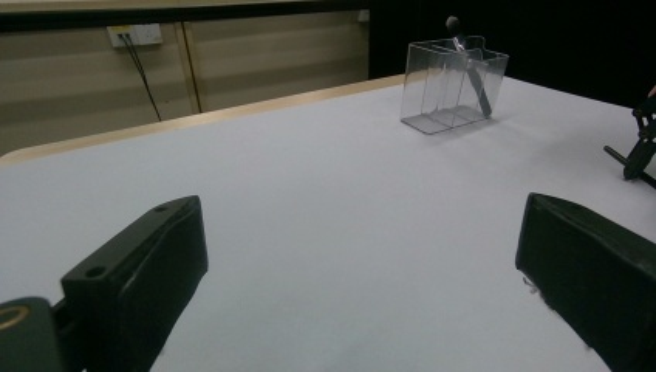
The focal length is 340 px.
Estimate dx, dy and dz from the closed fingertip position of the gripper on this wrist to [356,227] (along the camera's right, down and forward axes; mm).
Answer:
(14, 26, 166)

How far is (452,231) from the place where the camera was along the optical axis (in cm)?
27.6

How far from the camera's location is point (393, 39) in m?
1.41

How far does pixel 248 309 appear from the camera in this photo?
0.695 feet

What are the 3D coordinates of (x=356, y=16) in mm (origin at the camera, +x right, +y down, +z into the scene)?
(148, -894, 1760)

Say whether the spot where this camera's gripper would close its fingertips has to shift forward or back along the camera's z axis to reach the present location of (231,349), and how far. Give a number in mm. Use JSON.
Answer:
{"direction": "forward", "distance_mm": 76}

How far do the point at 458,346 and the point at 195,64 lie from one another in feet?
4.98

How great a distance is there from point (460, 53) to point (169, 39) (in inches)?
50.96

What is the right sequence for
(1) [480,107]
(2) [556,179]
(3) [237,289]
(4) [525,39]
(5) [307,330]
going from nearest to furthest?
(5) [307,330], (3) [237,289], (2) [556,179], (1) [480,107], (4) [525,39]

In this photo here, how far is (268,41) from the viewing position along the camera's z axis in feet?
5.10

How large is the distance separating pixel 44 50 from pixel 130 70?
0.833ft

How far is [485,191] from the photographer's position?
324 mm

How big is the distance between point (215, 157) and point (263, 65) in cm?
135.4

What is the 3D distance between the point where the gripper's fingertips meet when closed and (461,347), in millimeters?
134

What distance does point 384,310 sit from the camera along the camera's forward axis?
0.21m

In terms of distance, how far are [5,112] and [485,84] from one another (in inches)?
58.25

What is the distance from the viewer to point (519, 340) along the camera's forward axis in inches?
7.73

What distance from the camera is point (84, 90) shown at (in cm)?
122.7

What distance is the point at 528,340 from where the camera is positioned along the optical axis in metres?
0.20

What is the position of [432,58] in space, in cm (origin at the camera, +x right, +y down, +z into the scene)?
(12.0, -14.8, 38.6)

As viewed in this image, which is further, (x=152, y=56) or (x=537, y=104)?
(x=152, y=56)

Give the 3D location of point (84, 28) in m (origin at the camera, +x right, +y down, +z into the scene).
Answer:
(-0.635, -0.410, 0.866)

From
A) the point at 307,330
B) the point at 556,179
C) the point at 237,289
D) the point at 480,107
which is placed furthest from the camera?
the point at 480,107

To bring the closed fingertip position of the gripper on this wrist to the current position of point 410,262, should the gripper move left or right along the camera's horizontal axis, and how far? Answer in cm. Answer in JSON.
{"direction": "right", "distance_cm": 5.1}

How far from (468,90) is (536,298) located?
281mm

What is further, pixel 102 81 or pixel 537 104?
pixel 102 81
